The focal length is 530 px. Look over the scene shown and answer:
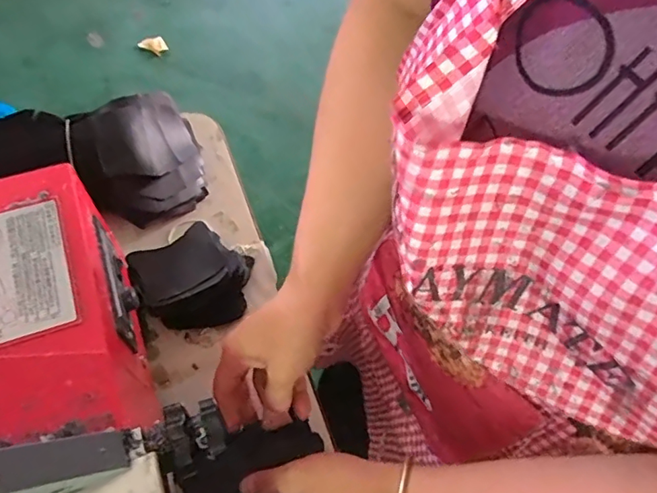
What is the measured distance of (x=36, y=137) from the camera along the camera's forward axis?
0.525 m

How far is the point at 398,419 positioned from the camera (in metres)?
0.540

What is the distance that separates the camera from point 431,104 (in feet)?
0.691

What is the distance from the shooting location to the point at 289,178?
57.84 inches

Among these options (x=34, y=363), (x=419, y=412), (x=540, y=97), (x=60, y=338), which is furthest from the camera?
(x=419, y=412)

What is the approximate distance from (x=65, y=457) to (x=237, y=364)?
0.163m

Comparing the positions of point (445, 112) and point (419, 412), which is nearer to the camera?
point (445, 112)

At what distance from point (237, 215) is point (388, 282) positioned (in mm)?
246

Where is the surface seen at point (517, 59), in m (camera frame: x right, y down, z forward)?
(0.073, -0.072, 0.207)

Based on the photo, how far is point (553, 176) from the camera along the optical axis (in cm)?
20.6

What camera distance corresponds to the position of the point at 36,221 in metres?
0.365

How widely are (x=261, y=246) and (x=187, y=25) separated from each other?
1377 millimetres

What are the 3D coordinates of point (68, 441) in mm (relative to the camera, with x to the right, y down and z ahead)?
(-139, 104, 275)

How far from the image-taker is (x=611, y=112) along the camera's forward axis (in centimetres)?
19.7

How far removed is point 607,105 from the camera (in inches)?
7.73

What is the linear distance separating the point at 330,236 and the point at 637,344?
22.0 cm

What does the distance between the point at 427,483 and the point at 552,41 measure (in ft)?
0.853

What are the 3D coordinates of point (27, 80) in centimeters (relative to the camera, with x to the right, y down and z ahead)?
(-84.4, -46.5, 143.9)

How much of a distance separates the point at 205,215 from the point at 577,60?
46.4 centimetres

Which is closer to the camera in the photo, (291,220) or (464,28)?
(464,28)

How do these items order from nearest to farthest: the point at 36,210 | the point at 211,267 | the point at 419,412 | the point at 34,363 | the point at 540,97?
the point at 540,97, the point at 34,363, the point at 36,210, the point at 419,412, the point at 211,267

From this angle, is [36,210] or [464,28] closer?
[464,28]

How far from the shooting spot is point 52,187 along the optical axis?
0.377 m
